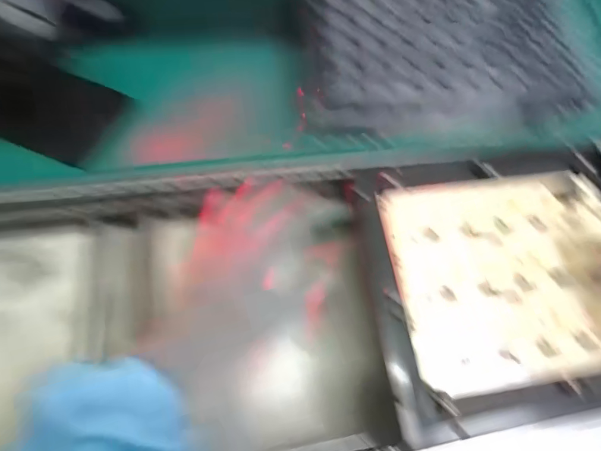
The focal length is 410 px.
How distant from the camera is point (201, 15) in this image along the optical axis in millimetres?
493

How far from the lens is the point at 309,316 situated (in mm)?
427

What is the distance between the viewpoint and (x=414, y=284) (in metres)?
0.338

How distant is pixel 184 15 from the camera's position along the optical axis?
489mm

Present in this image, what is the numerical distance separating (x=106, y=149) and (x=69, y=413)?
241 millimetres

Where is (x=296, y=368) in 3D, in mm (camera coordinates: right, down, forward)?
(-2, 141, 416)

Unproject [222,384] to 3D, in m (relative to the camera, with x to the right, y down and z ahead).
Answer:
(-0.072, 0.151, 0.410)

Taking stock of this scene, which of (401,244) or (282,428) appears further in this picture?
(282,428)

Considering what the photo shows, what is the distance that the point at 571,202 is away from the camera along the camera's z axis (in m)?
0.371

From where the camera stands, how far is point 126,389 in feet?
0.865

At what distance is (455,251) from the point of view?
0.350m

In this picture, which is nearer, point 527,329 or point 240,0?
point 527,329

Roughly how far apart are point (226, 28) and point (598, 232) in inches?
18.16

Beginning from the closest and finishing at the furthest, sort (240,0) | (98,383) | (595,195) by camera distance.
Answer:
(98,383) < (595,195) < (240,0)

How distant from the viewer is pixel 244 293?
42.9 cm

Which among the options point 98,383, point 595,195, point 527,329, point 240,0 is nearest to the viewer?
point 98,383

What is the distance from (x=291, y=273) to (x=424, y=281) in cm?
14.6

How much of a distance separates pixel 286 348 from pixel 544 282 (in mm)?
248

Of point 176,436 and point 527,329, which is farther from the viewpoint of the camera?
point 527,329

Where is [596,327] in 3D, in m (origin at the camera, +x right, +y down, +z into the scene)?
(0.247, 0.085, 0.326)

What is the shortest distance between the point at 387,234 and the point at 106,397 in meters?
0.232

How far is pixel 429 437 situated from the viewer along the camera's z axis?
0.295m

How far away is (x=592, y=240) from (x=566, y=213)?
32 millimetres
